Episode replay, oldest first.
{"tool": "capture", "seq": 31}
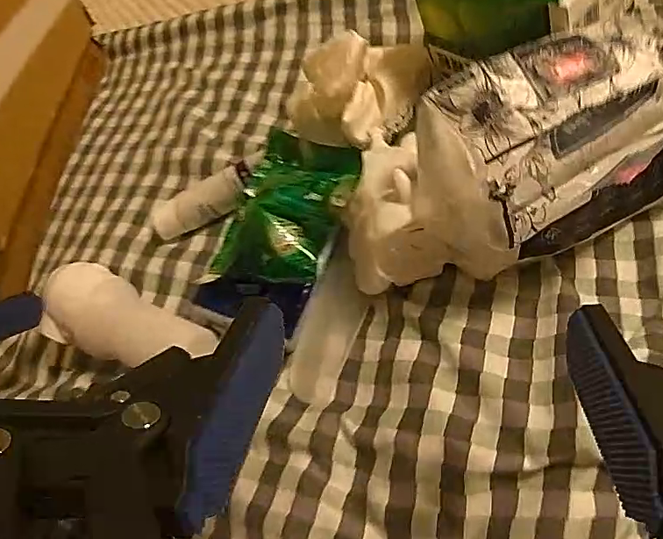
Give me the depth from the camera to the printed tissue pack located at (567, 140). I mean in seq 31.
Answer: 17.0 centimetres or so.
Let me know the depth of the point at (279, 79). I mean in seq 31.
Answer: Estimated at 33.7 centimetres.
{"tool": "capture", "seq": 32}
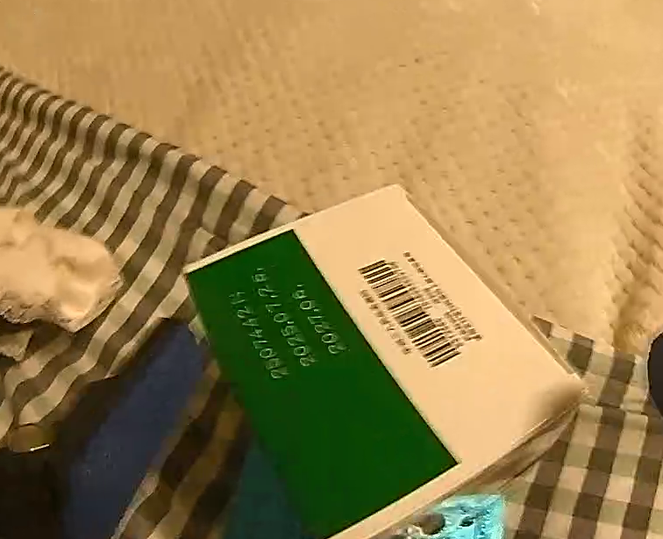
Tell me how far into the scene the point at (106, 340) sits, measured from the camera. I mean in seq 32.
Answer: 21.7 centimetres, roughly.
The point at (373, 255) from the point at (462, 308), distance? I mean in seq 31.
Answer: approx 4.2 centimetres
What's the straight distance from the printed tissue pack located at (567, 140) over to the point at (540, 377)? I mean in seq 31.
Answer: Straight line: 8.5 centimetres.
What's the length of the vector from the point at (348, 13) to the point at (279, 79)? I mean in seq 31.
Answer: approx 6.7 centimetres
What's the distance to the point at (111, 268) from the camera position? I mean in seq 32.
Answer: I'd estimate 21.4 centimetres.
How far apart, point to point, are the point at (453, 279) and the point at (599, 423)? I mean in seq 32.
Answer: approx 9.6 centimetres
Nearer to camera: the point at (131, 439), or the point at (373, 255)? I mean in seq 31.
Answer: The point at (131, 439) is the nearer one.
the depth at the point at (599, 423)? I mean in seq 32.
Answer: That's 17.8 centimetres.
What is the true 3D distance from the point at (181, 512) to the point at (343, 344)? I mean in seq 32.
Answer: It comes to 10.2 centimetres.
